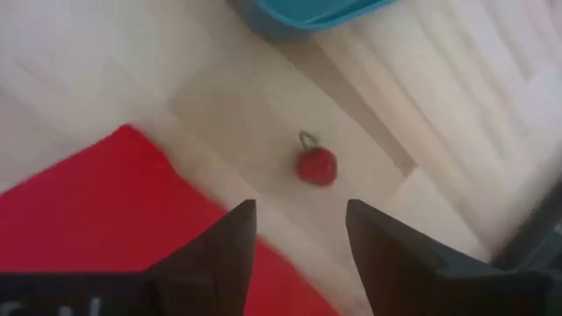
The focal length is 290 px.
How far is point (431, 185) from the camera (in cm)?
20.8
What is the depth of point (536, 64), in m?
0.22
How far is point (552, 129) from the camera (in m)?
0.23
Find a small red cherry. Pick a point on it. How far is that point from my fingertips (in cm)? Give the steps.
Where the fingertips would meet: pixel (306, 209), depth: about 10.9 cm
Small red cherry: pixel (317, 165), depth: about 17.6 cm
Forward = object depth - fingertip depth = 17.6 - 10.9 = 6.7 cm
Right of the fingertips: about 1.3 cm
Down from the fingertips: about -1.5 cm
Straight-line distance = sqrt(forward^2 + right^2 + down^2) = sqrt(6.7^2 + 1.3^2 + (-1.5)^2) = 7.0 cm
